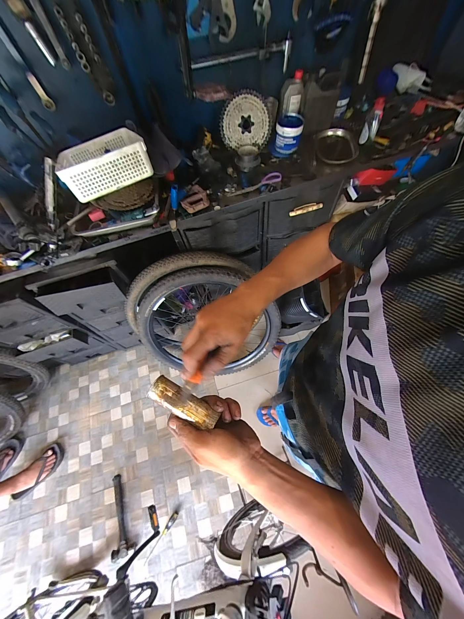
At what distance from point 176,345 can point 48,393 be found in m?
0.876

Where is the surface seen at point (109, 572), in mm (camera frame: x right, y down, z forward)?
(-565, 1210, 1034)

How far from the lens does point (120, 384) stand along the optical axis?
4.711 ft

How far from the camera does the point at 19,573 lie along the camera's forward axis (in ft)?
3.580

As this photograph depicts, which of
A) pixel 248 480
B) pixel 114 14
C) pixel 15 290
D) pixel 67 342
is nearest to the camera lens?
pixel 248 480

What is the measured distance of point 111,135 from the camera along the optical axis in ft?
2.576

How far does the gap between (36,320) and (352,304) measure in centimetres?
125.3

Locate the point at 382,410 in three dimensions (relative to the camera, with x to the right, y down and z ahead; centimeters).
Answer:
(14.1, 9.5, 21.0)

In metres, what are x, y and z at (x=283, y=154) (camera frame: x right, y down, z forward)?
(0.209, -0.635, 0.919)

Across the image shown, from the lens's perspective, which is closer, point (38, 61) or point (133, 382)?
point (38, 61)

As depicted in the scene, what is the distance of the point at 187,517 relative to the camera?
1124 millimetres

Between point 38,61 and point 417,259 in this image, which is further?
point 38,61

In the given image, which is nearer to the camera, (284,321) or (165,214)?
(165,214)

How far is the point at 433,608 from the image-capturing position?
6.41 inches

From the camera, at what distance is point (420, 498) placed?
0.553 feet

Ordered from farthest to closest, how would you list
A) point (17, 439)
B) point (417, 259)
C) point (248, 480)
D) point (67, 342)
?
point (17, 439) > point (67, 342) > point (248, 480) > point (417, 259)

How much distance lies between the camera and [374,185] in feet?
3.494

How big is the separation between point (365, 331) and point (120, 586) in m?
0.529

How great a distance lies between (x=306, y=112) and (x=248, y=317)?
1.020 m

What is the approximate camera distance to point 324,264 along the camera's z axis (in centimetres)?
42.4

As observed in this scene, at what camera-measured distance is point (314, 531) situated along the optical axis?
275 mm

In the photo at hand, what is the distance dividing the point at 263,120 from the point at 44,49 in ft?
2.276

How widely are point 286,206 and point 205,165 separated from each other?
1.186ft
